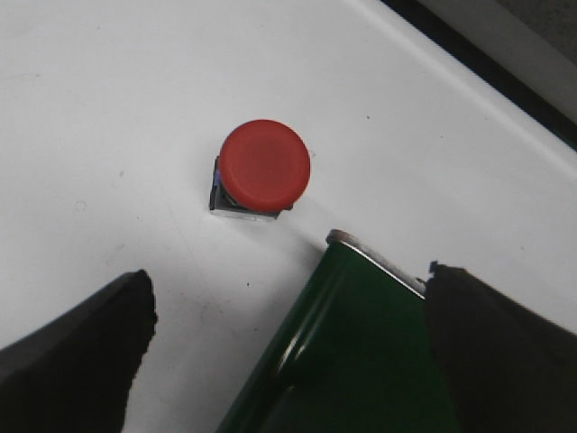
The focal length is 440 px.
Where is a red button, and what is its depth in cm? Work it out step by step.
Location: (263, 161)
Opposite edges: (264, 120), (264, 211)
Size in the image = 211 - 120 = 91 px
Actual size ≈ 3.8 cm
Depth = focal length × actual size / size in the image = 440 × 3.8 / 91 = 18.4 cm
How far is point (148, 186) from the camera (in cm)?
23.9
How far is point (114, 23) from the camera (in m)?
0.250
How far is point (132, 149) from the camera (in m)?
0.240
